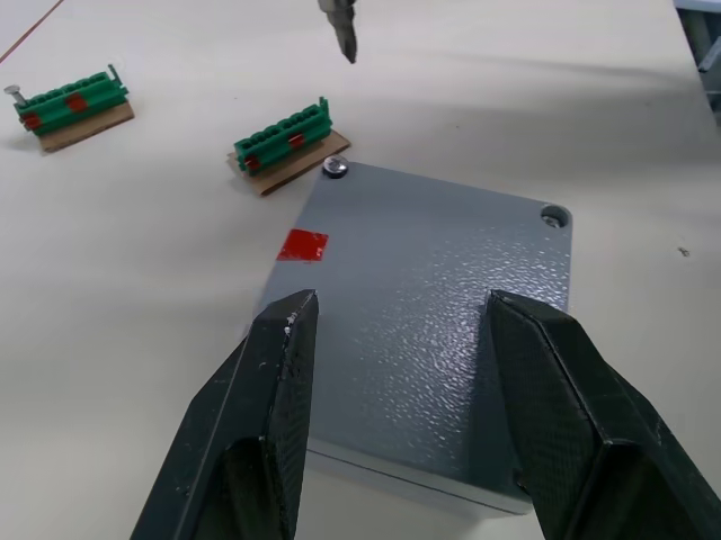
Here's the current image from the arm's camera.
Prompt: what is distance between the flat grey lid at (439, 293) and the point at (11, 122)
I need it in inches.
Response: 9.8 in

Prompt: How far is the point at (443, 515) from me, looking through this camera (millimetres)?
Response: 118 mm

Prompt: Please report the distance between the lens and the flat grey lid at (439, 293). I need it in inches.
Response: 4.2 in

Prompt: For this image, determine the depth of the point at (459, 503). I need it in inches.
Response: 3.7 in

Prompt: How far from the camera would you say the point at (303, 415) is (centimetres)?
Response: 7.8 cm

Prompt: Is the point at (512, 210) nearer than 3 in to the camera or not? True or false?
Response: False

